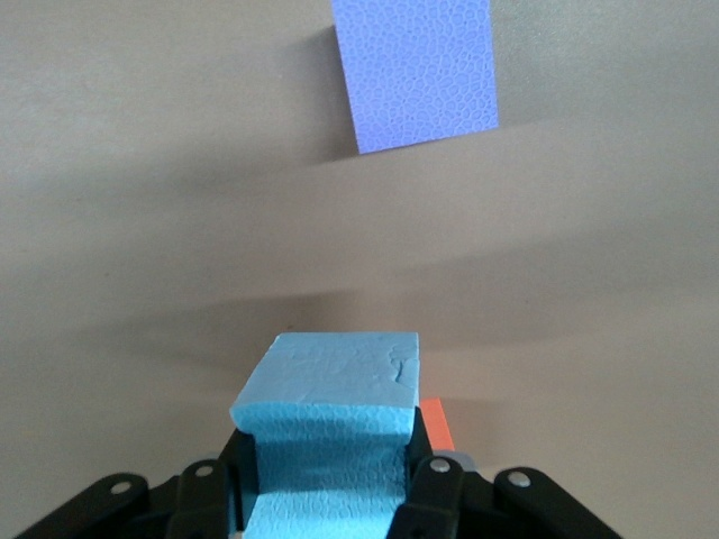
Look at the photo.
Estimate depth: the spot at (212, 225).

roughly 251mm

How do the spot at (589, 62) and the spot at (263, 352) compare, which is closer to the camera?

the spot at (589, 62)

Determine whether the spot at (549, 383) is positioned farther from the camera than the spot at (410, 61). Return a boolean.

true

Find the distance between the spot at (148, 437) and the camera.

roughly 308mm

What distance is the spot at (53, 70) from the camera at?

roughly 219mm

